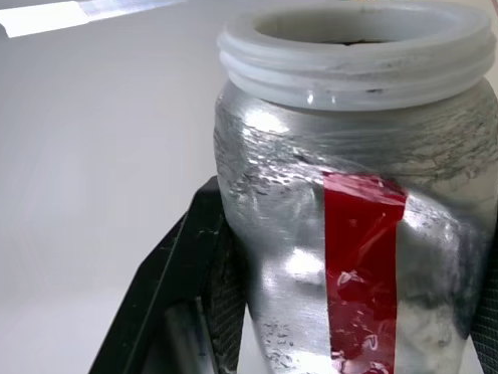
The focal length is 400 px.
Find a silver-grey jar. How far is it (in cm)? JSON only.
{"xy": [356, 136], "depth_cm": 5.4}
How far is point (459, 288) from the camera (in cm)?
6.6
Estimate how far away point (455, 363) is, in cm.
7.7
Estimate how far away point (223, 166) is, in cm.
6.4
